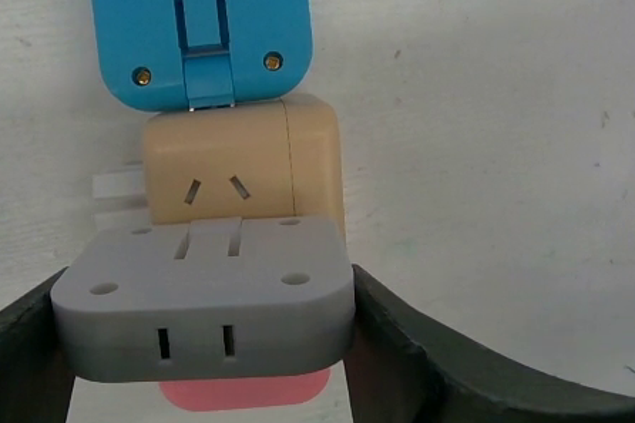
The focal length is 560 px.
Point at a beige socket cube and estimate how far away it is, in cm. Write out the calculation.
Location: (235, 165)
Edge pixels: (143, 175), (341, 165)
Apparent span = √((341 − 143)² + (175 − 165)²) = 198 px
True span ≈ 5.7 cm
Distance = focal length × true span / apparent span = 560 × 5.7 / 198 = 16.1 cm
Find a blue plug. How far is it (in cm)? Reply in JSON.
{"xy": [201, 6], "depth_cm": 16.3}
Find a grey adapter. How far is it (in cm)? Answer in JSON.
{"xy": [202, 319], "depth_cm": 10.5}
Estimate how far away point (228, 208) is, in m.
0.161
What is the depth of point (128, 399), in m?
0.232
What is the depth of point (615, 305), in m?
0.261
